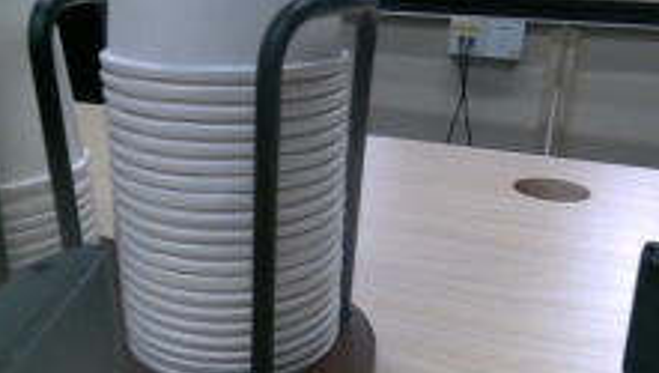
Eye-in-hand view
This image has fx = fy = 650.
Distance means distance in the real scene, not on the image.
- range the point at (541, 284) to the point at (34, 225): 216 millimeters
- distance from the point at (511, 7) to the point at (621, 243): 1214 millimeters
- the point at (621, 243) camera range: 348 millimeters
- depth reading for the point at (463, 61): 1594 millimeters
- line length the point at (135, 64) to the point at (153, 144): 22 millimeters
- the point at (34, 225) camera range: 227 millimeters
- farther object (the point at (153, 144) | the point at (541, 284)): The point at (541, 284)
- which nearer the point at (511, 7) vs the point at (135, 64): The point at (135, 64)
